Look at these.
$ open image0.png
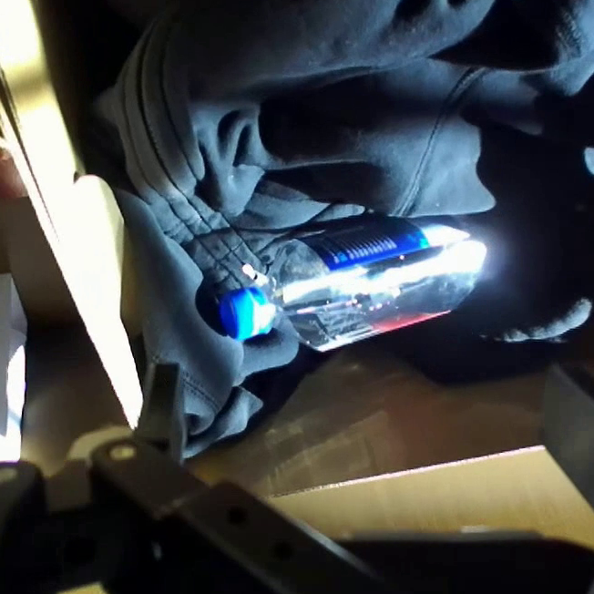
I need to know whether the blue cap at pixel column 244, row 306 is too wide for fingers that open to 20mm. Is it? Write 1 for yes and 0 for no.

1

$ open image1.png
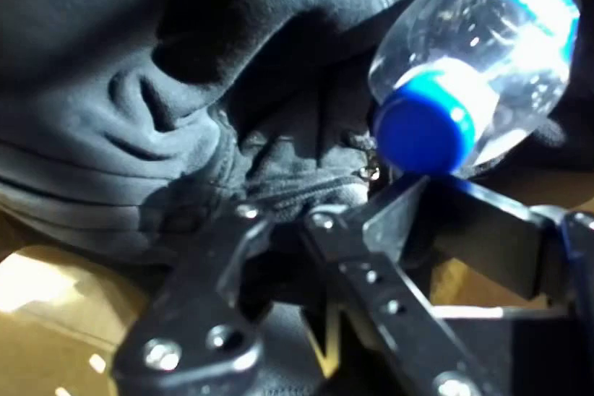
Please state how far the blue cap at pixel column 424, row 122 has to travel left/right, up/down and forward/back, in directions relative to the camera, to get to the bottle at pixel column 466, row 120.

right 12mm, up 0mm and back 2mm

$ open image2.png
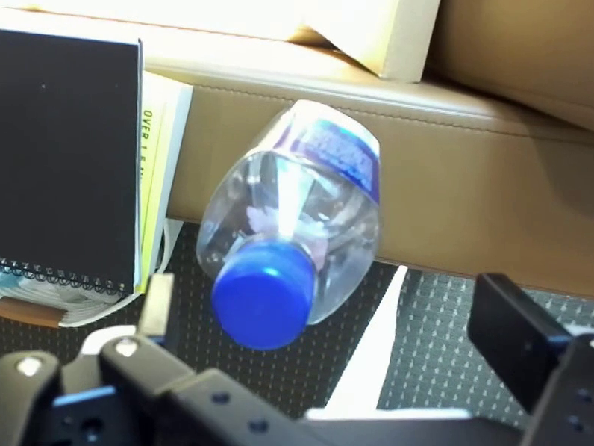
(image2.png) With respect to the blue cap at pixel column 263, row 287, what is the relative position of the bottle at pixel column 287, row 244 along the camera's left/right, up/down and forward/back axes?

right 9mm, up 13mm and forward 18mm

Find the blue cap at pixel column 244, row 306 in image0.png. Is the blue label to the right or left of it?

right

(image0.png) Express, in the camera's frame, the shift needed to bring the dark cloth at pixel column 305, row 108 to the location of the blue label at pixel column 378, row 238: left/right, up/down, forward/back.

right 51mm, down 65mm and forward 53mm

